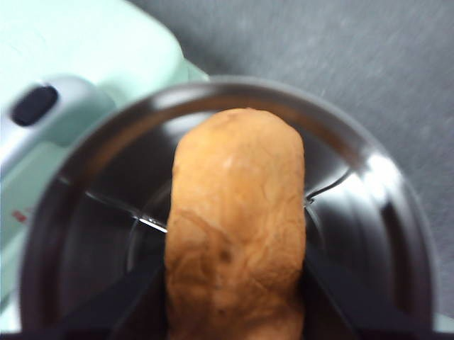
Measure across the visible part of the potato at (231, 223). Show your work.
True size: about 4.1 cm
Endpoints: (167, 223), (305, 223)
Size in pixels = 305 - 167 = 138 px
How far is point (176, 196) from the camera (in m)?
0.090
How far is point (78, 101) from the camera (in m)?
0.156
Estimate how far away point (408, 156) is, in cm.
28.2
